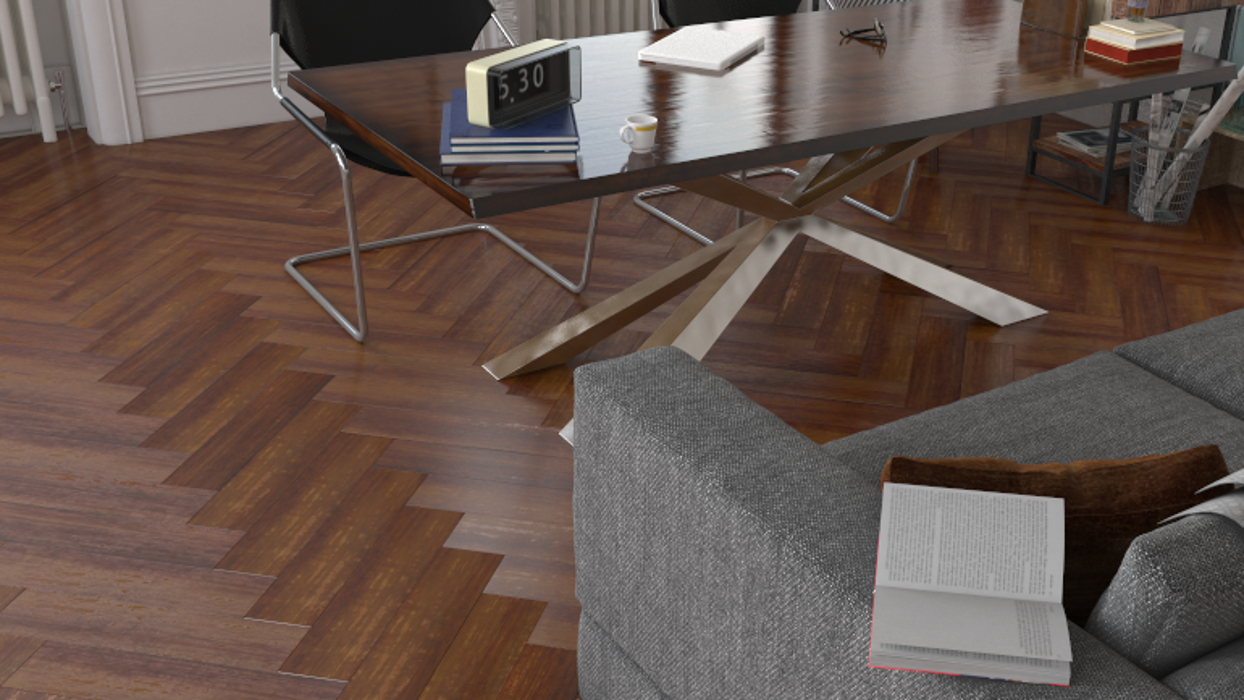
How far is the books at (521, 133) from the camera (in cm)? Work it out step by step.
Edges: (448, 117), (574, 116)
Actual span ≈ 25.8 cm
Span in the image = √((574 - 448)² + (117 - 116)²) = 126 px
Focal length ≈ 1430 px
Distance = focal length · actual span / span in the image = 1430 · 25.8 / 126 = 292.8 cm
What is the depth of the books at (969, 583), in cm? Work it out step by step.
Edges: (875, 583), (1062, 583)
Actual span ≈ 22.4 cm
Span in the image = 1062 - 875 = 187 px
Distance = focal length · actual span / span in the image = 1430 · 22.4 / 187 = 171.3 cm
